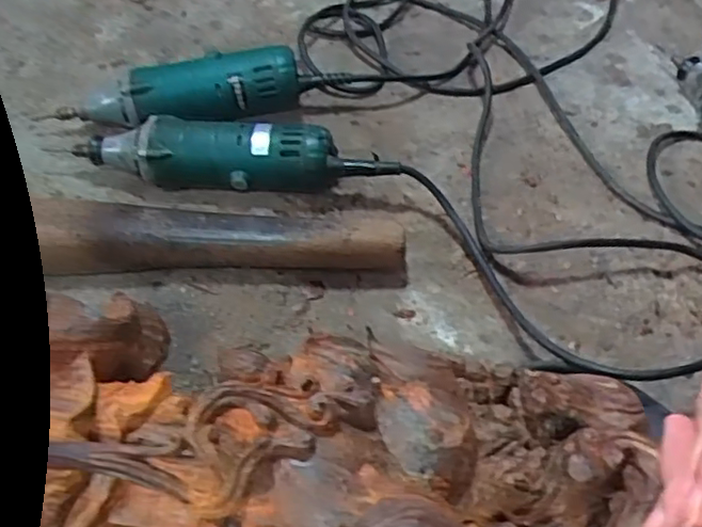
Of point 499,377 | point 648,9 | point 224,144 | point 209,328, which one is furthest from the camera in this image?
point 648,9

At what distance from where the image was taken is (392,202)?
0.576m

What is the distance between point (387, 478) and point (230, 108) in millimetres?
447

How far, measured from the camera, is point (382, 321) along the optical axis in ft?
1.653

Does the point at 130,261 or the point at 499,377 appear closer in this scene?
the point at 499,377

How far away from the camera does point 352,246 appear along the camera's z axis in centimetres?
49.6

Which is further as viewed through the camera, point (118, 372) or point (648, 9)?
point (648, 9)

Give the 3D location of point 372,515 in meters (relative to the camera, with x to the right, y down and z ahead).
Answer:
(0.007, 0.079, 0.216)

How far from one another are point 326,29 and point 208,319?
1.247 ft

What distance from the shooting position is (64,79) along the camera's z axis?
67.6cm

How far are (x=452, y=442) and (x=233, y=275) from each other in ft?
1.013

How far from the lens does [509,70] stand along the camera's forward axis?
711mm

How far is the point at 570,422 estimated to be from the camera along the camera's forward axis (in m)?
0.283

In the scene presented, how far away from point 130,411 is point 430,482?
0.122 meters

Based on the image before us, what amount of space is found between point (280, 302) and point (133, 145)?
17.6 centimetres

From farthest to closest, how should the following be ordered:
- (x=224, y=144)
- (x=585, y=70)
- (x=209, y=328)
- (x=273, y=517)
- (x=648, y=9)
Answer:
(x=648, y=9) > (x=585, y=70) > (x=224, y=144) > (x=209, y=328) > (x=273, y=517)

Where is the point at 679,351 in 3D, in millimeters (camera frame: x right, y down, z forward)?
(229, 61, 481)

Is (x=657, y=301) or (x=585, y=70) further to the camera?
(x=585, y=70)

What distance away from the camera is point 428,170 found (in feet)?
1.988

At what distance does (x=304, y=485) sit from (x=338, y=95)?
0.497 m

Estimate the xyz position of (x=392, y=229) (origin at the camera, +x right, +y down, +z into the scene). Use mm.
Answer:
(30, -24, 502)

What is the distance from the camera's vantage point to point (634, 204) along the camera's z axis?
57.0cm

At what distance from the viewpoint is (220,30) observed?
72.8 cm
